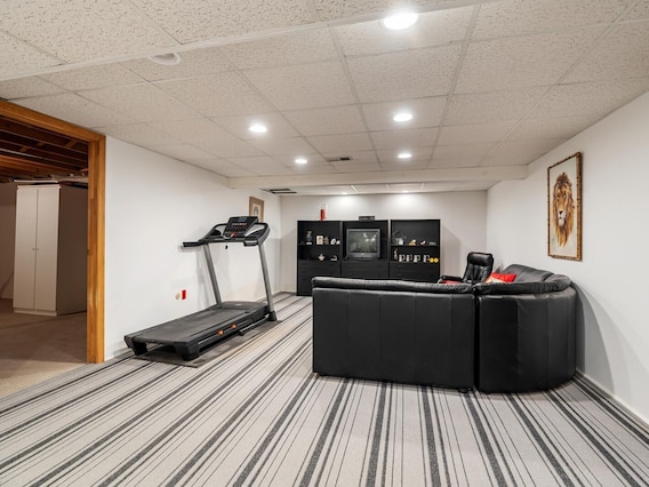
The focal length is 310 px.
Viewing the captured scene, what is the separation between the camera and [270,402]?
248cm

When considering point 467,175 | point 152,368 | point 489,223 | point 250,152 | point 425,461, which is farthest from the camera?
point 489,223

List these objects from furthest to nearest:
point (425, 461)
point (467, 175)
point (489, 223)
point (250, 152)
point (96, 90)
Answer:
point (489, 223)
point (467, 175)
point (250, 152)
point (96, 90)
point (425, 461)

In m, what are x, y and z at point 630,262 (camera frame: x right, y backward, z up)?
(2.39, -2.38, -0.15)

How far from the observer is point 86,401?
2.49m

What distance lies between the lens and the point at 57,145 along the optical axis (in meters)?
3.78

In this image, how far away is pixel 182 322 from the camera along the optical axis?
4009mm

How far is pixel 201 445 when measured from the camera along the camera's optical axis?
196cm

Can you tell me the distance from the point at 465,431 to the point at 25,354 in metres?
4.52

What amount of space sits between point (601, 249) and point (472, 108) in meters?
1.72

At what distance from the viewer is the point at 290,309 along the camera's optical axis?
6.04 meters

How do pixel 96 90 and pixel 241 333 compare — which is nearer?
pixel 96 90

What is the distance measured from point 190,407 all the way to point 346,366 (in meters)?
1.34

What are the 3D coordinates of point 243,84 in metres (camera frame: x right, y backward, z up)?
(-0.59, -2.27, 1.16)

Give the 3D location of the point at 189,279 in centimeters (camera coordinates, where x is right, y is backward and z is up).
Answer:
(-202, -466, -54)

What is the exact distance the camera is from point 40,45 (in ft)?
5.39

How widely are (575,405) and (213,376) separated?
3120mm

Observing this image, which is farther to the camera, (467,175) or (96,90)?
(467,175)

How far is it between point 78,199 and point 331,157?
4.88 metres

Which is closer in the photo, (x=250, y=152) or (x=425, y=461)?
(x=425, y=461)

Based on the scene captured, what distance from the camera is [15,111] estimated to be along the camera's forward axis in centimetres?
266

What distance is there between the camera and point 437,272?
6852mm

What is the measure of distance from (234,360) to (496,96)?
3497mm
